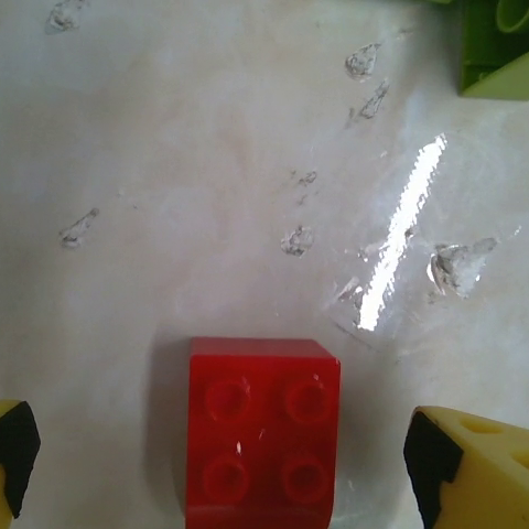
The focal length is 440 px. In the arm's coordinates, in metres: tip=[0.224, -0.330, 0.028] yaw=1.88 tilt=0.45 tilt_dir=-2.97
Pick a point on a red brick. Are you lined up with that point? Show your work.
Red brick: at (262, 435)
Spot straight below the gripper: (220, 426)
Gap right in the image ≈ 0.008 m
Gap up in the image ≈ -0.001 m
Image right, in the arm's axes = (cos(yaw), sin(yaw)) = (cos(1.88), sin(1.88)) = (-0.304, 0.953)
Image up, in the arm's axes = (-sin(yaw), cos(yaw)) = (-0.953, -0.304)
Move = gap right × image right + gap up × image up = 0.008 × (-0.304, 0.953) + (-0.001) × (-0.953, -0.304) = (-0.001, 0.008) m
Goal = tip + move = (0.224, -0.330) + (-0.001, 0.008) = (0.223, -0.322) m
Distance to move = √((-0.001)² + 0.008²) = 0.008 m
Lined up (within 0.02 m)? 0.008 < 0.02, so yes
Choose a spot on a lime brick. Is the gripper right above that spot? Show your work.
Lime brick: at (516, 44)
Spot straight below the gripper: (220, 426)
Gap right in the image ≈ 0.066 m
Gap up in the image ≈ 0.085 m
Image right, in the arm's axes = (cos(yaw), sin(yaw)) = (cos(1.88), sin(1.88)) = (-0.304, 0.953)
Image up, in the arm's axes = (-sin(yaw), cos(yaw)) = (-0.953, -0.304)
Move = gap right × image right + gap up × image up = 0.066 × (-0.304, 0.953) + 0.085 × (-0.953, -0.304) = (-0.101, 0.037) m
Goal = tip + move = (0.224, -0.330) + (-0.101, 0.037) = (0.123, -0.293) m
Distance to move = √((-0.101)² + 0.037²) = 0.108 m
Lined up (within 0.02 m)? 0.108 ≥ 0.02, so no
